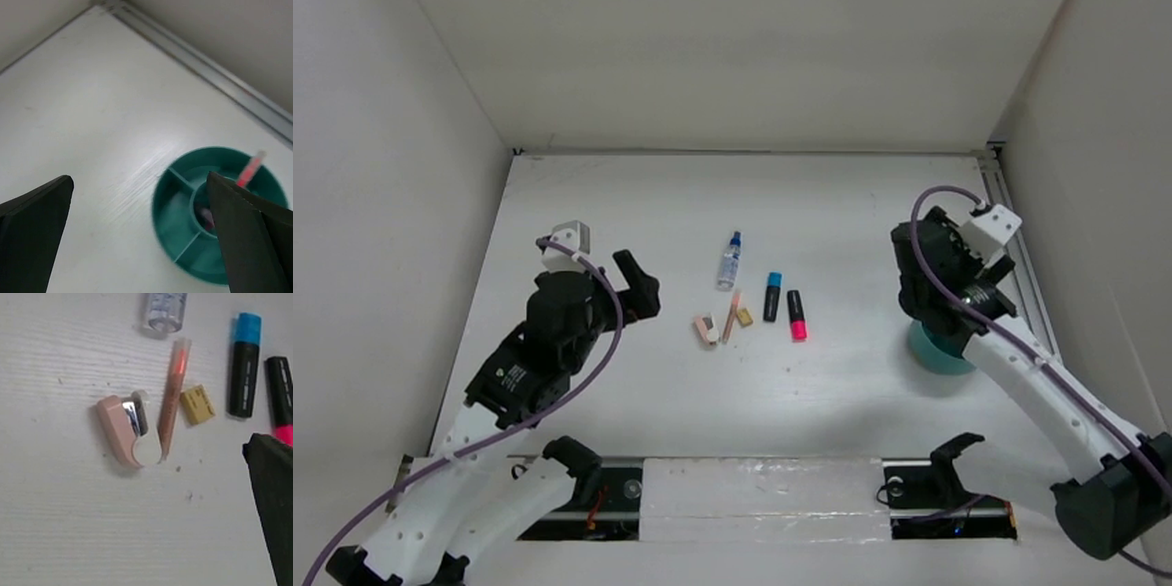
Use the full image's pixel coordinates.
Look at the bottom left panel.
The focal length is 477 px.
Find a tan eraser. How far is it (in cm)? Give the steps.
Pixel: (196, 405)
Endpoints: (189, 388), (203, 422)
Apparent span = sqrt((203 - 189)^2 + (422 - 388)^2) = 37 px
True span: about 3.3 cm
Depth = focal length * true span / apparent span = 477 * 3.3 / 37 = 42.5 cm
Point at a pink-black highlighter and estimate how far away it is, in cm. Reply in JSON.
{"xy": [285, 405], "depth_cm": 47.0}
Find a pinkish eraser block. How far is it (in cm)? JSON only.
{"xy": [129, 431], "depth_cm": 38.9}
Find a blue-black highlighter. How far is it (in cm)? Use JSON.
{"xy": [244, 365], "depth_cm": 46.0}
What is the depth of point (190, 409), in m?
0.43
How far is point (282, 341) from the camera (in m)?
0.50
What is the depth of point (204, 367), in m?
0.46
